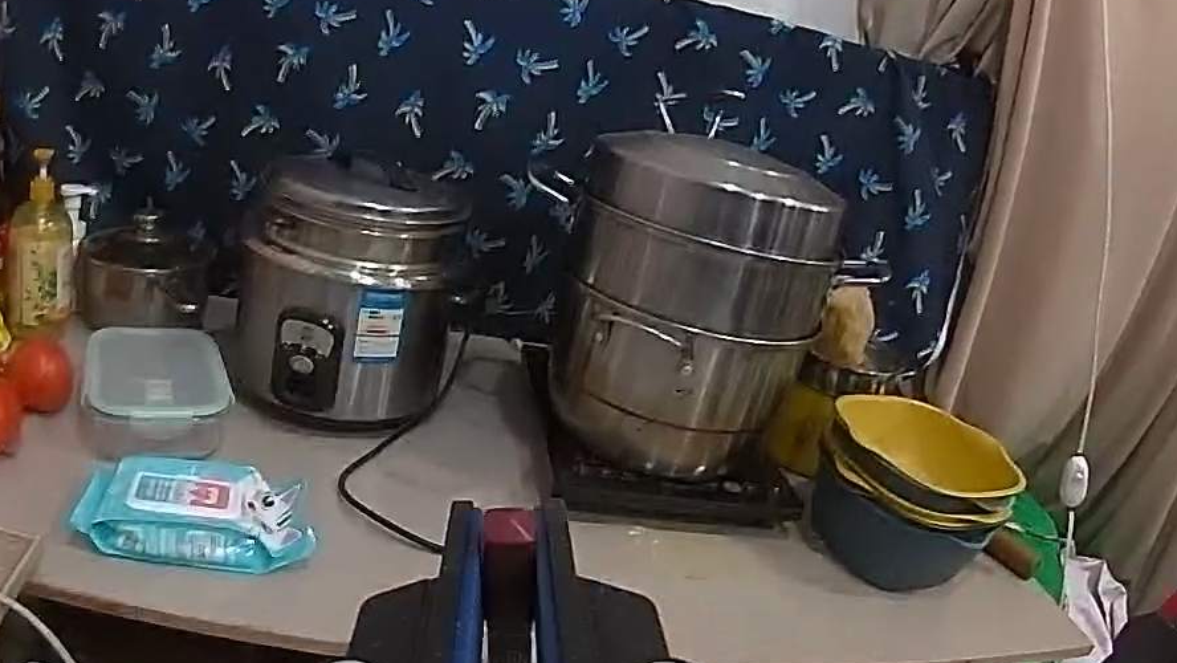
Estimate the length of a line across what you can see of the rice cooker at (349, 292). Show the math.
Actual size ≈ 22.4 cm
Opposite edges: (242, 275), (451, 309)
Size in the image = √((451 - 242)² + (309 - 275)²) = 212 px
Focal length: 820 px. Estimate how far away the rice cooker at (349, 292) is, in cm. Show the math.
Depth = focal length × actual size / size in the image = 820 × 22.4 / 212 = 86.6 cm
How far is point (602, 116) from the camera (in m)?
1.041
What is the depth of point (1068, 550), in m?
0.922
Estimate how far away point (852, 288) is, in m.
0.916
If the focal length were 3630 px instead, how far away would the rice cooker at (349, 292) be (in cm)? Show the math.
Depth = focal length × actual size / size in the image = 3630 × 22.4 / 212 = 383.5 cm
